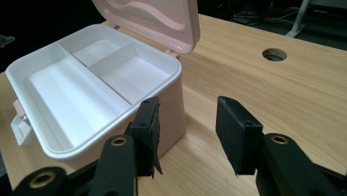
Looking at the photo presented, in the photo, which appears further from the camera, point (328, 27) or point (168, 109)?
point (328, 27)

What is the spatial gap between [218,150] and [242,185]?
2.17 inches

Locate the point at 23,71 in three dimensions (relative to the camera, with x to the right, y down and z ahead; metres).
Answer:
(-0.222, -0.039, 0.261)

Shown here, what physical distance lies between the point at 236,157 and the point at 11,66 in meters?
0.311

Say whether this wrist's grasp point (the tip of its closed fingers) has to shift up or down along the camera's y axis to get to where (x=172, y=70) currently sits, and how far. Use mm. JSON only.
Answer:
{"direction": "up", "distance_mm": 41}

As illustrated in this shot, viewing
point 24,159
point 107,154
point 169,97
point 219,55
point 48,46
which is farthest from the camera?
point 219,55

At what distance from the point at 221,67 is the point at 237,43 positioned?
101 millimetres

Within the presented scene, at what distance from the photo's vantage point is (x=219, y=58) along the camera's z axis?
0.410 metres

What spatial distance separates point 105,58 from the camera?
0.797 feet

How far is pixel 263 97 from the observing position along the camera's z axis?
12.61 inches

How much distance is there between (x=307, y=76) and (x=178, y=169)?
0.302m

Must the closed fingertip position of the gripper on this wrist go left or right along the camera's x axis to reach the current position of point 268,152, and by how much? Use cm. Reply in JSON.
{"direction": "right", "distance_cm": 2.5}

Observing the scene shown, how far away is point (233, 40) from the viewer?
0.452 metres

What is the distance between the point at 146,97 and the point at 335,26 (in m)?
2.049

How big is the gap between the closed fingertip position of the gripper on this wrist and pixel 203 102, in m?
0.221

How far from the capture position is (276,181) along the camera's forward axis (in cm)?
5.5

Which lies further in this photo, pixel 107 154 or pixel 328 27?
pixel 328 27

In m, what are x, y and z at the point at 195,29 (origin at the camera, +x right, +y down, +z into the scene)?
(0.025, -0.076, 0.198)

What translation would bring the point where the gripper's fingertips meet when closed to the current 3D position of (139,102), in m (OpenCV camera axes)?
(-0.041, -0.002, 0.060)

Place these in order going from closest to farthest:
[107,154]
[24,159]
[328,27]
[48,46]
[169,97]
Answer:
[107,154]
[169,97]
[48,46]
[24,159]
[328,27]

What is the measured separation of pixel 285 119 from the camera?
28.4 cm

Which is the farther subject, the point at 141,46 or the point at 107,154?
the point at 141,46

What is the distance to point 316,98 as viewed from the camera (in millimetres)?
302

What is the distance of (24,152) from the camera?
1.007 feet

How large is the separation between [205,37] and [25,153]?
18.21 inches

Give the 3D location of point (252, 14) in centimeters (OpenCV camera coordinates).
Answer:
(83.4, -88.2, 186.1)

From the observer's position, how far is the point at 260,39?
440 millimetres
